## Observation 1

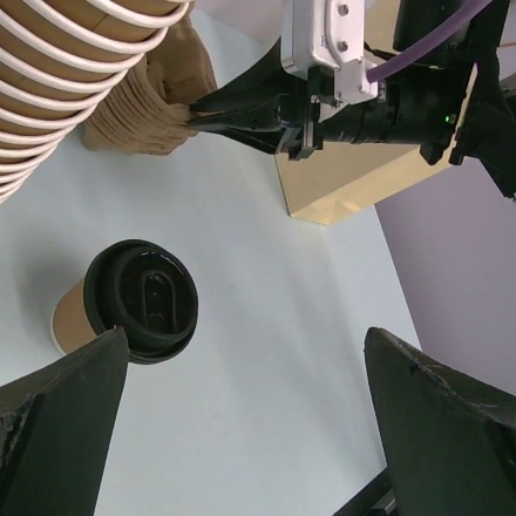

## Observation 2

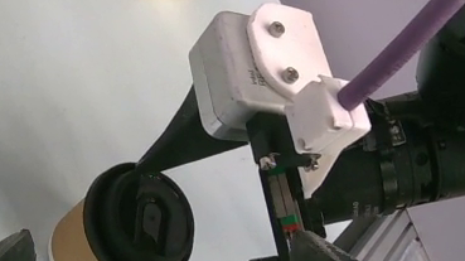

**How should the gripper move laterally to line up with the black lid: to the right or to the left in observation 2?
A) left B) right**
A

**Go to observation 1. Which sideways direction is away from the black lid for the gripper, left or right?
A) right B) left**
A

